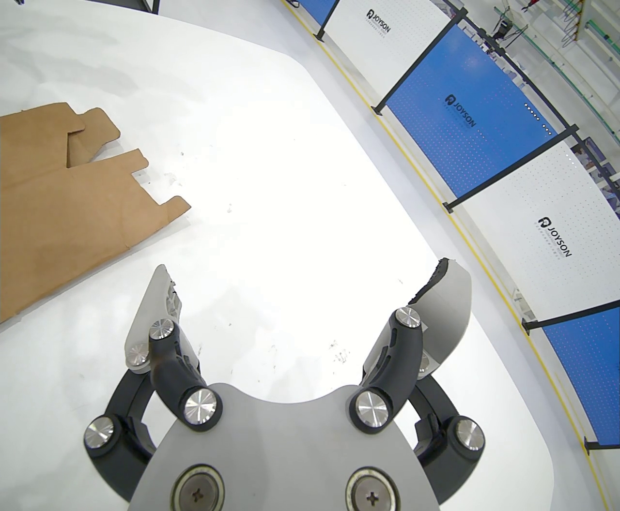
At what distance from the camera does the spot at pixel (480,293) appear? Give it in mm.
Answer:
2004 mm
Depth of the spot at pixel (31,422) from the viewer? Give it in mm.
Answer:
126 mm
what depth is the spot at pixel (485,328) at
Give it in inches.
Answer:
71.0 in
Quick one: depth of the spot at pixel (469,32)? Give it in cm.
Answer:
194.5 cm
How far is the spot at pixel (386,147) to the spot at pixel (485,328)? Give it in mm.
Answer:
1941 mm
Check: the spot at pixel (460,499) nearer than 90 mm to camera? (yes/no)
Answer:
No
